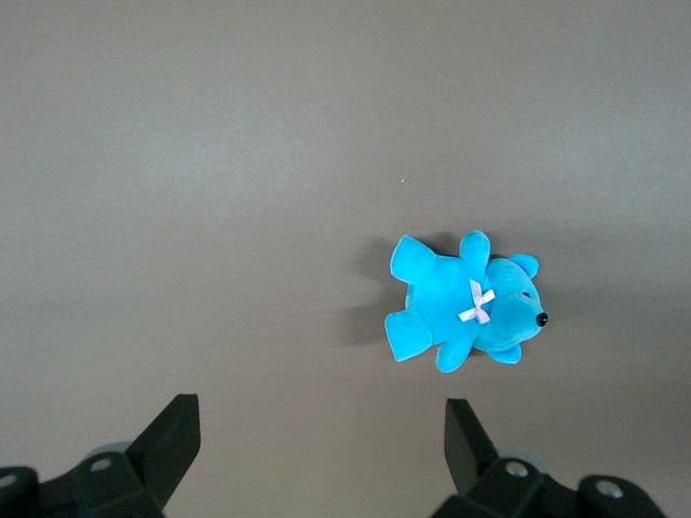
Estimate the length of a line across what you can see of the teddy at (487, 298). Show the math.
Real span ≈ 16.5 cm
Opposite edges: (404, 305), (538, 295)
Span in the image = sqrt((538 - 404)^2 + (305 - 295)^2) = 134 px
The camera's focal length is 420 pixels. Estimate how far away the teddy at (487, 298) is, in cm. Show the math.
Distance = focal length * real span / span in the image = 420 * 16.5 / 134 = 51.7 cm
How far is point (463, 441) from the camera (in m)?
0.118
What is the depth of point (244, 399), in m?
0.584
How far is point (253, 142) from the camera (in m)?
0.523
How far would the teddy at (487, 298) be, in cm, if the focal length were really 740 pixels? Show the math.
Distance = focal length * real span / span in the image = 740 * 16.5 / 134 = 91.1 cm
